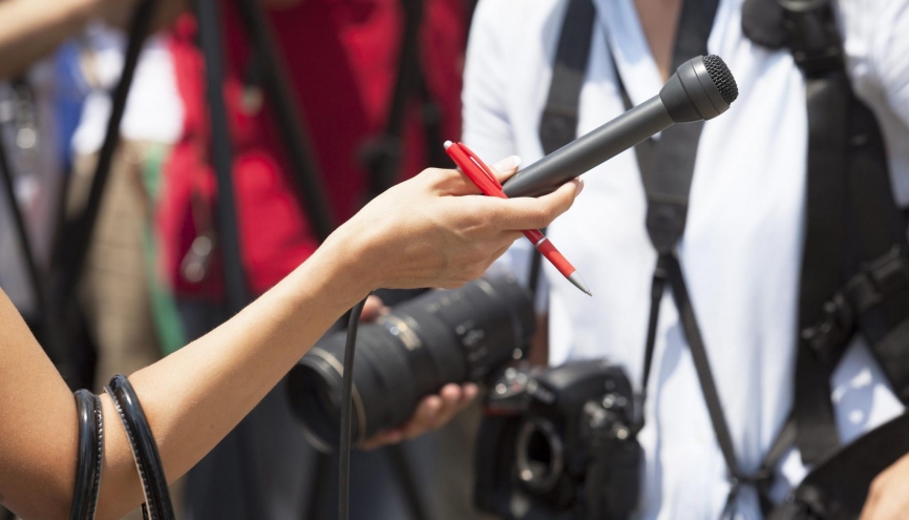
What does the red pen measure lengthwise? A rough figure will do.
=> 15 cm.
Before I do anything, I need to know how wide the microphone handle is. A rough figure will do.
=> 2 cm.
